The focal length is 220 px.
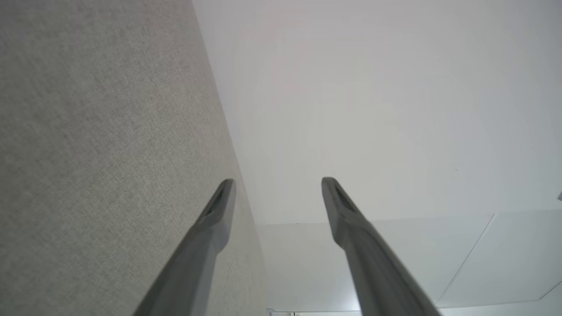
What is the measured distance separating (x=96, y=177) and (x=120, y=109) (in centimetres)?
5.3

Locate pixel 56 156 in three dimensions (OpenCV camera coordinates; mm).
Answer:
(-127, 3, 117)

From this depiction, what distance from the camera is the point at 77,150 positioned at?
12.8 cm

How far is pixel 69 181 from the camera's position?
0.123 metres

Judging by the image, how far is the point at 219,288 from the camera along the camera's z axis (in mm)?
281

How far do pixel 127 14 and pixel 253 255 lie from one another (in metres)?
0.445

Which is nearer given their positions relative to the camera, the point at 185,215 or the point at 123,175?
the point at 123,175

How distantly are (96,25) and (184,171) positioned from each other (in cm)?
13.9

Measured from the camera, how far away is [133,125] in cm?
16.8

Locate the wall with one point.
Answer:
[373, 110]

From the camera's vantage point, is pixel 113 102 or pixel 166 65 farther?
pixel 166 65

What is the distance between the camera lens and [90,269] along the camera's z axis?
0.130 m

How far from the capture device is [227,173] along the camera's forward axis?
0.346m

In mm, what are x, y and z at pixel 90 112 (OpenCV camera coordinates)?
(-124, -25, 137)

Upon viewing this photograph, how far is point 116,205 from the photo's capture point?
150 millimetres

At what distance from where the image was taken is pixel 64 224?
119mm

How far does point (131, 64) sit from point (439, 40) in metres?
0.520

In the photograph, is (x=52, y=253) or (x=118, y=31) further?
(x=118, y=31)
